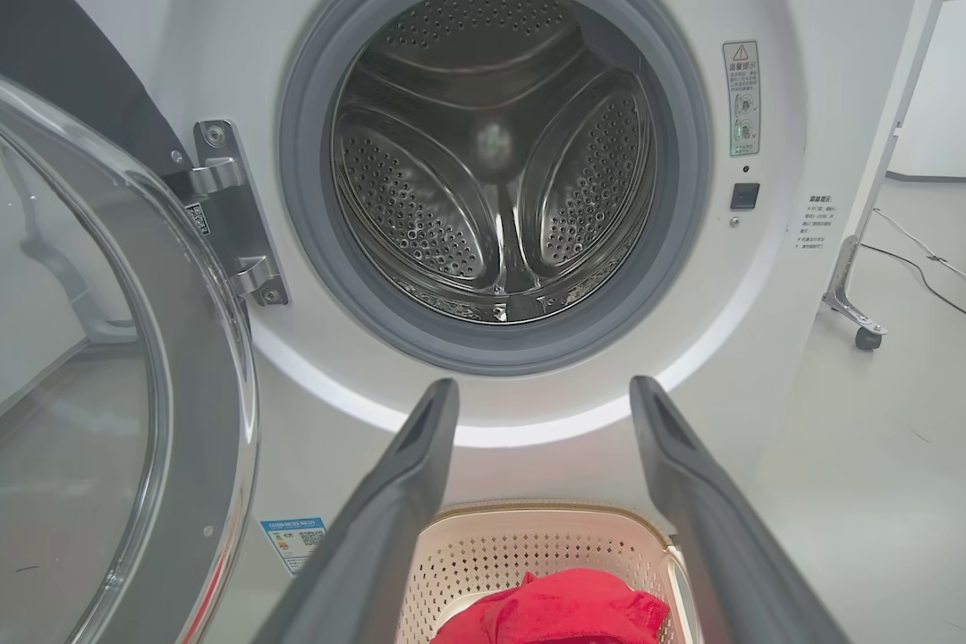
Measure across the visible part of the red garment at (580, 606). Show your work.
Actual size ≈ 17.4 cm
Endpoints: (470, 606), (667, 606)
Size in pixels = 667 - 470 = 197 px
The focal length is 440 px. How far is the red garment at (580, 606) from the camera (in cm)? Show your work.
Depth = focal length · actual size / size in pixels = 440 · 17.4 / 197 = 38.9 cm
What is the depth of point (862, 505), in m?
0.618
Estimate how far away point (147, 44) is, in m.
0.250
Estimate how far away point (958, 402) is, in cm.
82.0
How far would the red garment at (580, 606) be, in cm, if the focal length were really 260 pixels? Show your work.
Depth = focal length · actual size / size in pixels = 260 · 17.4 / 197 = 23.0 cm
